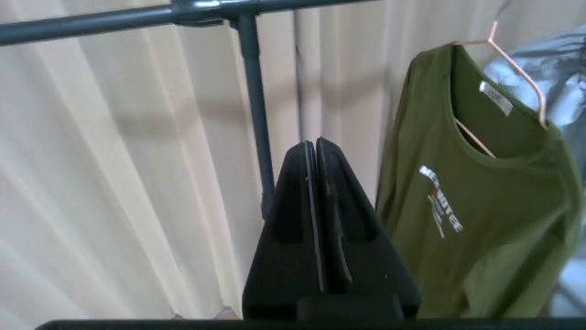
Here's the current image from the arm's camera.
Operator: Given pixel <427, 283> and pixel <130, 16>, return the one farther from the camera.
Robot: pixel <427, 283>
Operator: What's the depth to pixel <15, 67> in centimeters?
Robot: ~52.9 cm
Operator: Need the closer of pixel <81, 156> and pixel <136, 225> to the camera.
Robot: pixel <81, 156>
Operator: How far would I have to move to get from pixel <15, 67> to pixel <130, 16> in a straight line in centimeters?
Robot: ~40.8 cm
